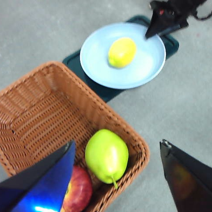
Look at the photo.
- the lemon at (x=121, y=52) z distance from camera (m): 0.438
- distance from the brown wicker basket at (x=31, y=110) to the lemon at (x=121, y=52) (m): 0.233
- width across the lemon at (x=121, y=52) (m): 0.063
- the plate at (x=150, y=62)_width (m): 0.201
